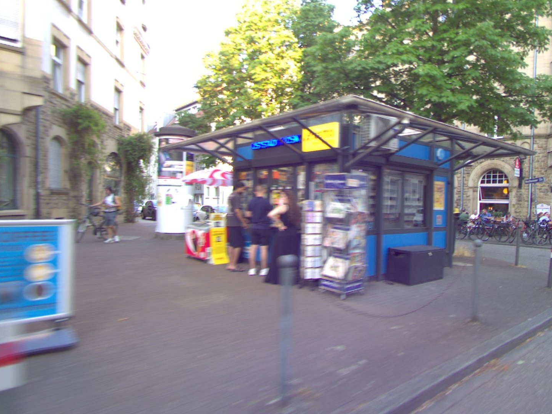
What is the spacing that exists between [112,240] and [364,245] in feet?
31.7

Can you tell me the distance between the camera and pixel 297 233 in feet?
21.2

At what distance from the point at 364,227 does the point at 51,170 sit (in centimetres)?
1448

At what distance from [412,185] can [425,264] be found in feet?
6.49

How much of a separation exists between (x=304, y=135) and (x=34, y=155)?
460 inches

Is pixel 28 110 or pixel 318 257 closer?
pixel 318 257

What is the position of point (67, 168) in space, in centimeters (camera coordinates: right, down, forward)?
(-867, -153, 1648)

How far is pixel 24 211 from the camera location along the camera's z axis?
1339cm

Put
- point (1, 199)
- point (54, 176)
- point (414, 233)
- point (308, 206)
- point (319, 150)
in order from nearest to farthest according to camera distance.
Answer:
point (308, 206)
point (319, 150)
point (414, 233)
point (1, 199)
point (54, 176)

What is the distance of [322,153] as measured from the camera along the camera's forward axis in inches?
252

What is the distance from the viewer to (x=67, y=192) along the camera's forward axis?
16326 mm

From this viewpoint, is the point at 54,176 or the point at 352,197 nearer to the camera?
the point at 352,197

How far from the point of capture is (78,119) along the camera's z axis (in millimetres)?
16182

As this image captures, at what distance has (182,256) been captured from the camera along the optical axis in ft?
30.7

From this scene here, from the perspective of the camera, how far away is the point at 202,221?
9549 mm

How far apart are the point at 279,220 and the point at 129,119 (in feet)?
67.6

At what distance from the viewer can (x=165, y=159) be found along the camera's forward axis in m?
14.3

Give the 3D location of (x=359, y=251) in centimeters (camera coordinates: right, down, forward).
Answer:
(126, 63, 556)

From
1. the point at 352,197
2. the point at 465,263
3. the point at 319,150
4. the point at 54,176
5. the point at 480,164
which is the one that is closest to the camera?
the point at 352,197

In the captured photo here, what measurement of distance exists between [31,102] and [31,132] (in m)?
2.66

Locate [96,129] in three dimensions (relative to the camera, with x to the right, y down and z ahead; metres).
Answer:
(-7.63, -3.19, 16.73)

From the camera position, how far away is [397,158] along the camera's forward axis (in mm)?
6668
